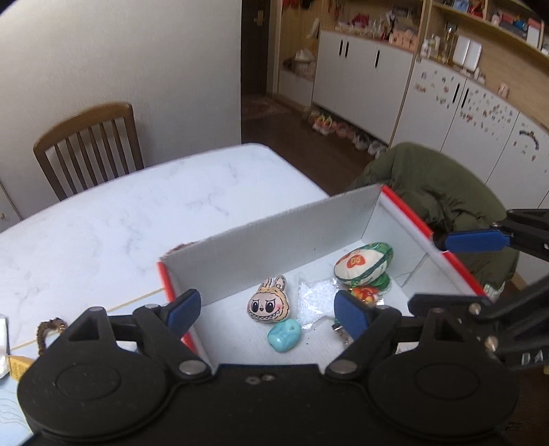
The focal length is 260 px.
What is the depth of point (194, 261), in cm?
23.5
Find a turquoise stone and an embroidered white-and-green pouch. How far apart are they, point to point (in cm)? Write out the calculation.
Turquoise stone: at (284, 337), depth: about 25.4 cm
Embroidered white-and-green pouch: at (364, 264), depth: about 27.4 cm
Offset across the image: about 11.7 cm
Depth offset = 27.4 - 25.4 = 2.0 cm
Total distance = sqrt(offset across the image^2 + depth offset^2) = sqrt(11.7^2 + 2.0^2) = 11.9 cm
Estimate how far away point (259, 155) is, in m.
0.525
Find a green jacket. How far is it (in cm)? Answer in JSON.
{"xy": [436, 192], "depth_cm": 57.0}
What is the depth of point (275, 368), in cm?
6.0
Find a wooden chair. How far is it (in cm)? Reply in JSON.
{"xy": [89, 148], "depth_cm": 83.0}
